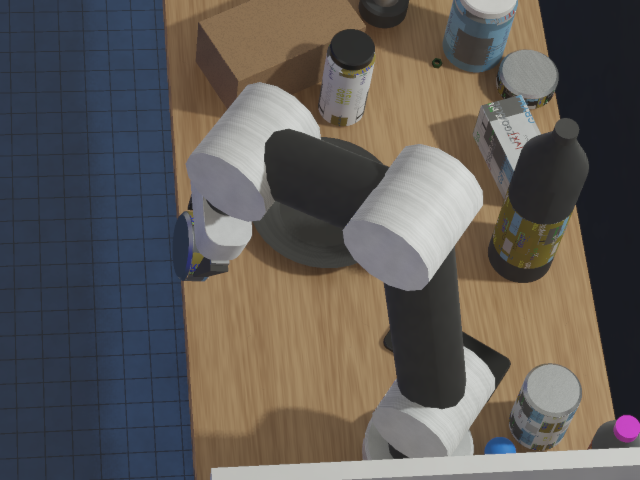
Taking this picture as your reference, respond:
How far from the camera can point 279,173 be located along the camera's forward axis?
209.0 cm

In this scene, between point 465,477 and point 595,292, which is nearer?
point 465,477

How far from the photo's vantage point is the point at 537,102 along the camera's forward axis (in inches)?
107.61

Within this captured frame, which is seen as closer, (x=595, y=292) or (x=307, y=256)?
(x=307, y=256)

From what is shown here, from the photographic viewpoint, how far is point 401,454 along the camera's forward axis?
94.22 inches

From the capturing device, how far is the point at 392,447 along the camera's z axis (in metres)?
2.409

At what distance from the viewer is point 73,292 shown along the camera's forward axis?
3585mm

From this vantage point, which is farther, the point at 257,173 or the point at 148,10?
the point at 148,10

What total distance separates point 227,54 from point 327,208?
0.624m

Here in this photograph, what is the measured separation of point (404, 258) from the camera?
2002mm

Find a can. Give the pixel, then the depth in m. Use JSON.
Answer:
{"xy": [545, 406], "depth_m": 2.396}

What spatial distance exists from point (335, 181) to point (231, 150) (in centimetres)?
12.3

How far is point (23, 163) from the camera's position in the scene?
146.19 inches

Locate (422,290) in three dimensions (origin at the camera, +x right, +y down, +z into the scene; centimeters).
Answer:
(11.0, 5.4, 208.3)

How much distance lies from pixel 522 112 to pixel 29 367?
1.230 m

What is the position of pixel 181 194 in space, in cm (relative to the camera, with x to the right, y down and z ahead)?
(-18.7, -6.1, 262.6)

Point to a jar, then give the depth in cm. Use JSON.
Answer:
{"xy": [346, 77], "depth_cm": 259.8}

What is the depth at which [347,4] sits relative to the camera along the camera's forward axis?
269.4cm

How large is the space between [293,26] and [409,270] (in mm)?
739
